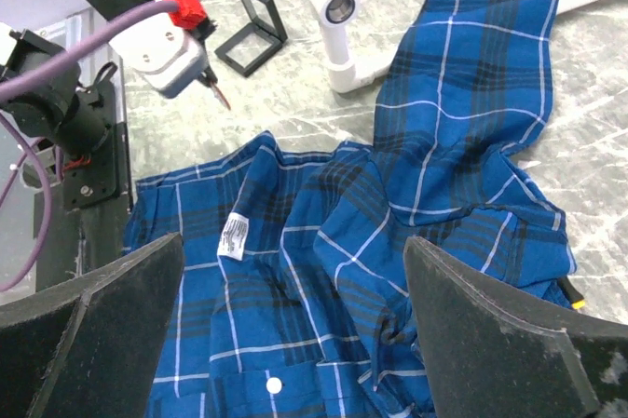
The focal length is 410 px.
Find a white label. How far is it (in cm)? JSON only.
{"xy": [235, 229], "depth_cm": 40.2}
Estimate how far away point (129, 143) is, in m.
0.527
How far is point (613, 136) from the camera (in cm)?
39.9
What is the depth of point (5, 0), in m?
0.631
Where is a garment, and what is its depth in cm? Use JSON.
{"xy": [293, 312], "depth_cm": 37.6}
